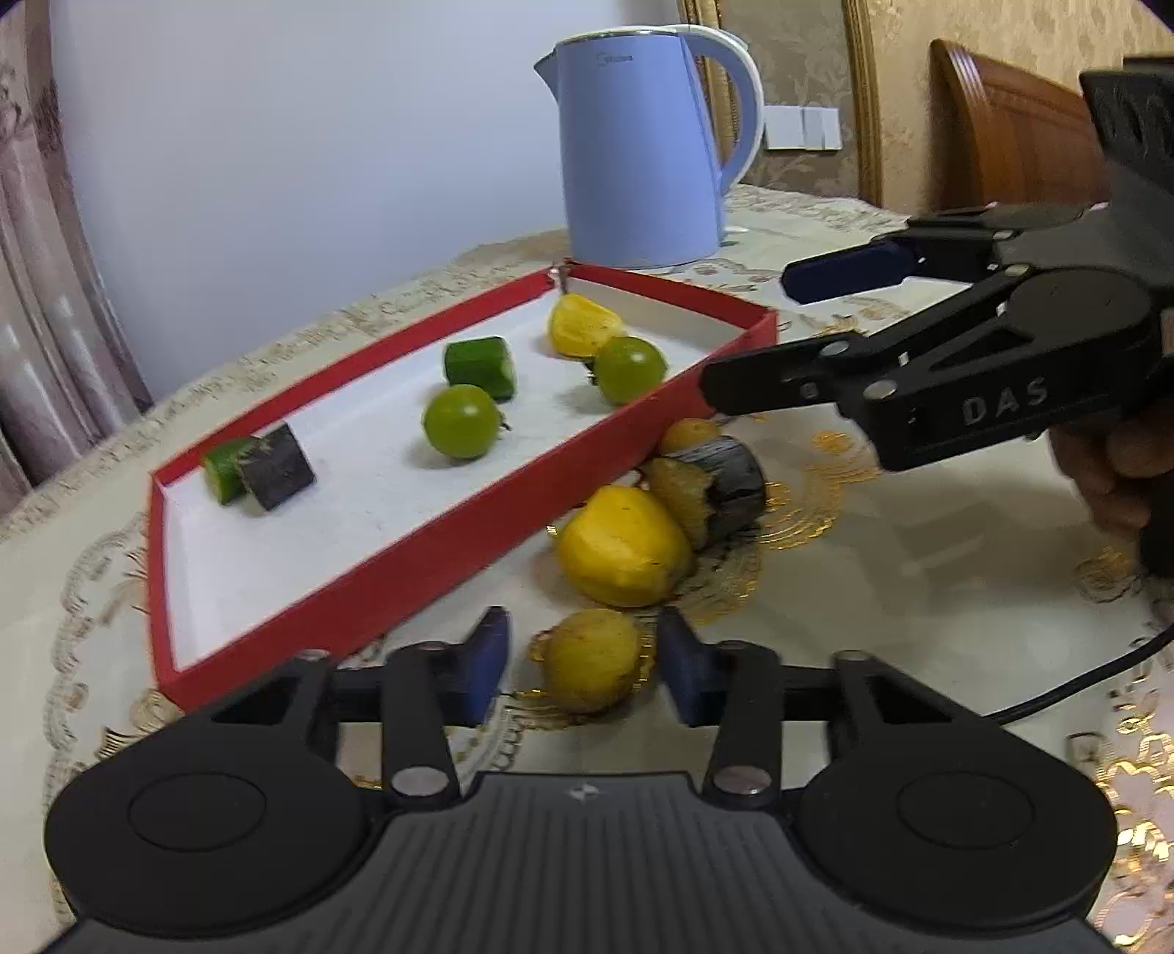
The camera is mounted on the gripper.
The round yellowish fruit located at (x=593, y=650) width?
I'd say 26 millimetres.

